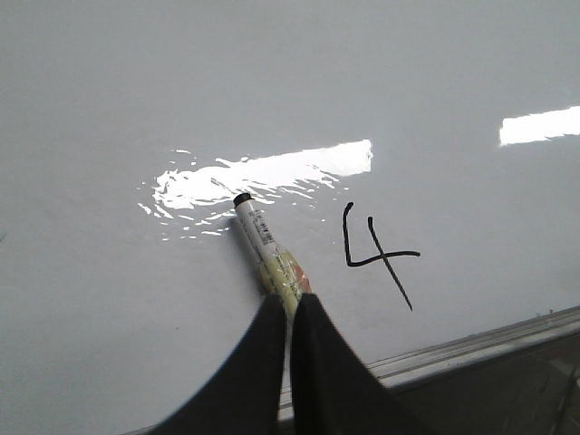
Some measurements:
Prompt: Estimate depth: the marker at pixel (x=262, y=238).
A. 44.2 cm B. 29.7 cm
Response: B

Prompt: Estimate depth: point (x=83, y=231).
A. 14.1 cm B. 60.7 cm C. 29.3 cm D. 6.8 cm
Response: C

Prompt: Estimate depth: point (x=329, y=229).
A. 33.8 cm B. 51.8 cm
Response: A

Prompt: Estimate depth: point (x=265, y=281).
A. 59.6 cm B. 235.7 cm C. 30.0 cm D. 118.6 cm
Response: C

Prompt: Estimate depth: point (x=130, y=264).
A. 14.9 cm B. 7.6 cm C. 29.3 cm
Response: C

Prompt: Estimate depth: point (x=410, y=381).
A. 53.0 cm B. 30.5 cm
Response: B

